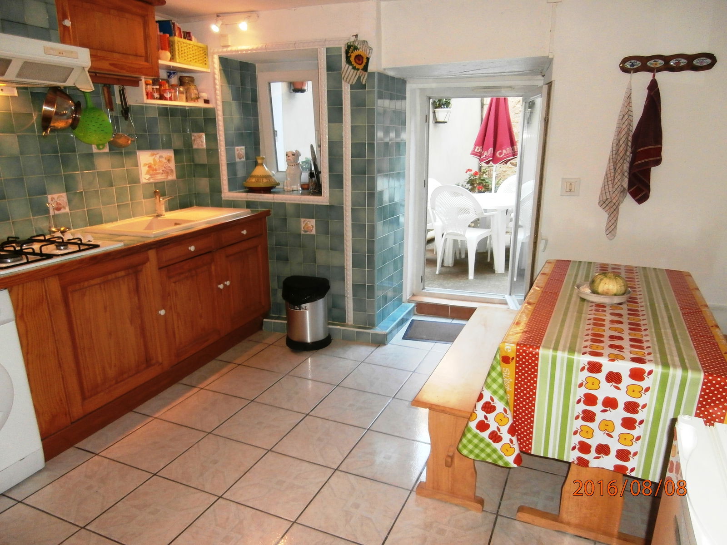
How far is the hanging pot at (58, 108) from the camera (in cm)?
247.1
